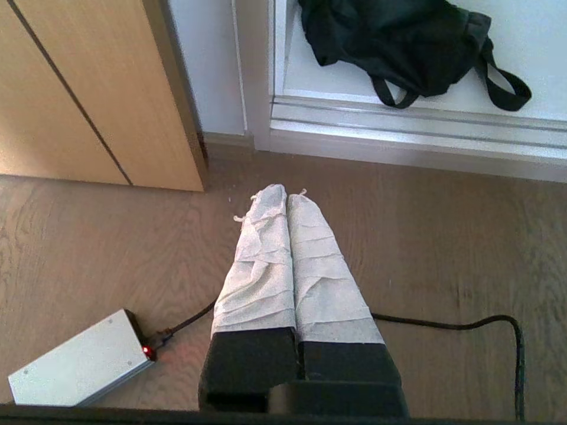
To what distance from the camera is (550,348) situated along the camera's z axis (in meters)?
0.703

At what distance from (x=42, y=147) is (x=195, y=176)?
289 millimetres

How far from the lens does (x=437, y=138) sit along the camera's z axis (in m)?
0.798

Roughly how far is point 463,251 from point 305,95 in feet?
1.473

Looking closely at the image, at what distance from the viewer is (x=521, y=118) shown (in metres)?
0.821

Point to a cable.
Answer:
(459,324)

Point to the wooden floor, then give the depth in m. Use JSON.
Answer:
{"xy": [16, 248], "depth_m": 0.734}

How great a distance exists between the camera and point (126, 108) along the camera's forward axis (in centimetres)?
55.9

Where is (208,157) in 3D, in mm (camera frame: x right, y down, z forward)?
(-168, -121, 841)

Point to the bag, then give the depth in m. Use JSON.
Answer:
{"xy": [398, 41], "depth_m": 0.804}

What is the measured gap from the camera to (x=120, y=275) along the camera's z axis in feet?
2.365

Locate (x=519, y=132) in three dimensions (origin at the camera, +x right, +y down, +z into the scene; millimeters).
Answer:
(466, -159, 808)

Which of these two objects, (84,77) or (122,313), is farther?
(122,313)

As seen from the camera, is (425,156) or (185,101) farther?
(425,156)

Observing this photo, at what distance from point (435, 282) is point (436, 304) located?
1.64 inches

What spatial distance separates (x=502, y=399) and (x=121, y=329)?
2.122 ft

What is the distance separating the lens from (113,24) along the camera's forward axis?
42.3cm

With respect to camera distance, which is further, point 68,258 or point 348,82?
point 348,82

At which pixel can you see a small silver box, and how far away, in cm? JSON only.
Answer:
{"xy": [81, 362], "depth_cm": 60.0}

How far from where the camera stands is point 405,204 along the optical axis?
0.813 meters

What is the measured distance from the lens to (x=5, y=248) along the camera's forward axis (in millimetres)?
734
